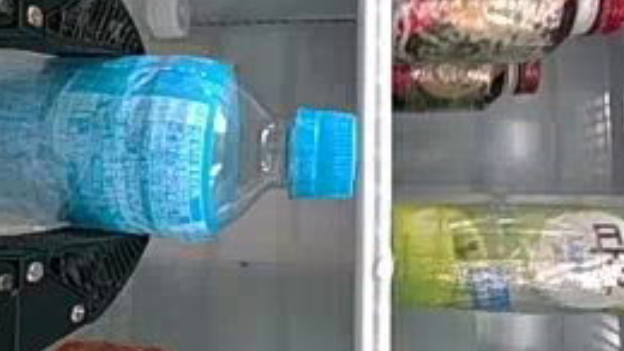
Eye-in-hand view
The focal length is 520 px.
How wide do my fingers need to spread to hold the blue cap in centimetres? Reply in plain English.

Best guess: 2.2 centimeters.

